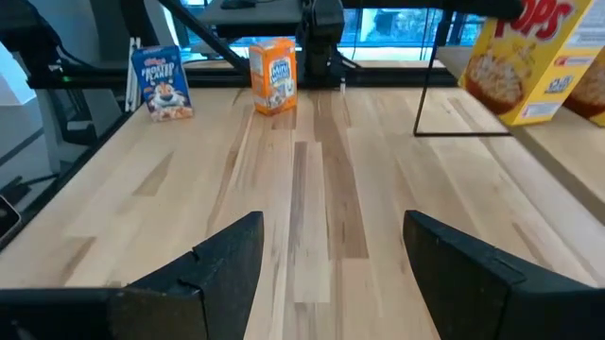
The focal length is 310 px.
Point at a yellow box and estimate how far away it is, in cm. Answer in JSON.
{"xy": [534, 52], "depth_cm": 22.1}
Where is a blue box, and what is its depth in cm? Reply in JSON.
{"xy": [156, 60], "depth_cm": 50.6}
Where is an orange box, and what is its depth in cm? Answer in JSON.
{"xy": [271, 53], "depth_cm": 51.7}
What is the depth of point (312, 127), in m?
0.550
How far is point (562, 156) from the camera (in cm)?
22.4
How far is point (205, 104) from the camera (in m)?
0.624
